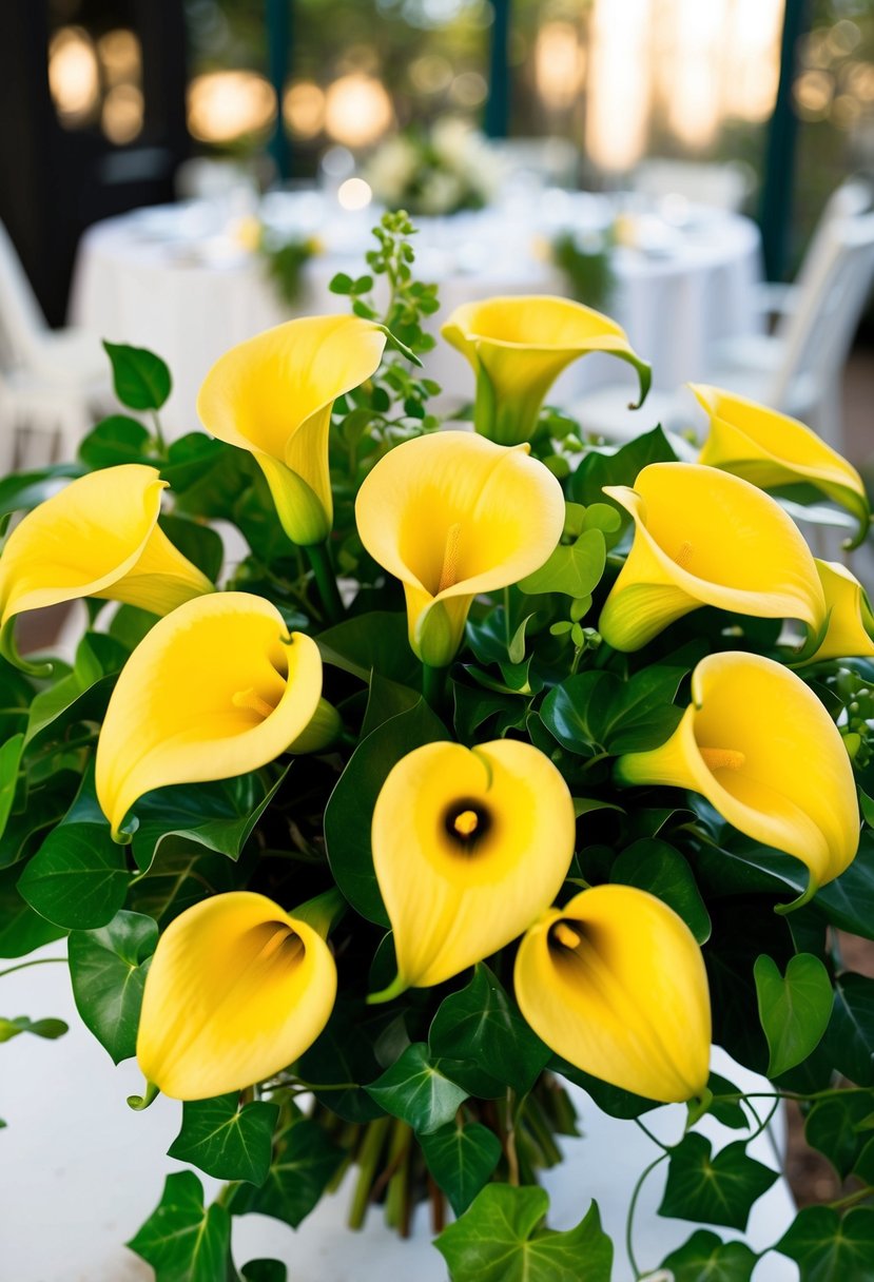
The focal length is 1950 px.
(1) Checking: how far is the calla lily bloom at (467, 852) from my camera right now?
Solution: 28.7 inches
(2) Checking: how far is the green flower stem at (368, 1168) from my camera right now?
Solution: 33.8 inches
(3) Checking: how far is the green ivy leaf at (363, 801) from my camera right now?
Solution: 29.7 inches
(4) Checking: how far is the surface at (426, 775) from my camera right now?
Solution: 28.6 inches
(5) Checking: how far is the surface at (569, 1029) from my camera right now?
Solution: 28.4 inches
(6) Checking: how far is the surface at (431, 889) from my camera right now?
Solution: 28.1 inches
